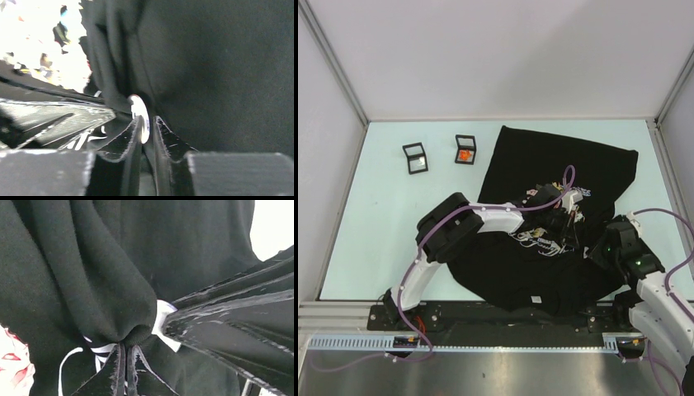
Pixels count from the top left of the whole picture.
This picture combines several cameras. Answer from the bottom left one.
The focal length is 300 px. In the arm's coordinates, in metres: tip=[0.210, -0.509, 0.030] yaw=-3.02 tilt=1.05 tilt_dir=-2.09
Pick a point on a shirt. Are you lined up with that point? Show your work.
Shirt: pixel (111, 276)
Where the gripper would land if lowered straight down: (108, 348)
Offset right in the image ≈ -0.007 m
Offset up in the image ≈ 0.038 m
Image right, in the arm's axes = (cos(yaw), sin(yaw)) = (cos(-3.02), sin(-3.02)) = (-0.993, -0.121)
Image up, in the arm's axes = (-sin(yaw), cos(yaw)) = (0.121, -0.993)
Move = offset right * image right + offset up * image up = -0.007 * (-0.993, -0.121) + 0.038 * (0.121, -0.993) = (0.012, -0.037) m
Goal = tip + move = (0.210, -0.509) + (0.012, -0.037) = (0.222, -0.546) m
Distance to move = sqrt(0.012^2 + (-0.037)^2) = 0.039 m
Lined up (within 0.02 m)? 0.039 >= 0.02, so no
